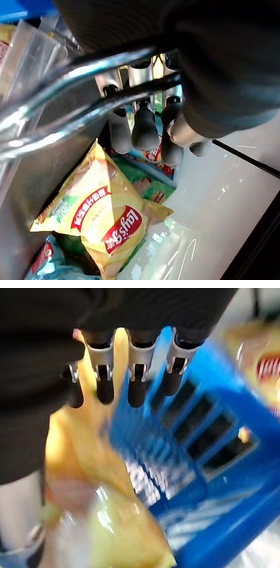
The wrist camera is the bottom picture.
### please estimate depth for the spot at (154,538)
13.3 cm

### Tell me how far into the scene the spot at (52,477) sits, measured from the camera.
13.2 cm

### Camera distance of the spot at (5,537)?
7.4 cm

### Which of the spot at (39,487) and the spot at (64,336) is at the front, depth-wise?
the spot at (64,336)

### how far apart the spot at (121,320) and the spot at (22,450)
4.9 cm

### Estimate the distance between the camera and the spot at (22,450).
6.1 cm

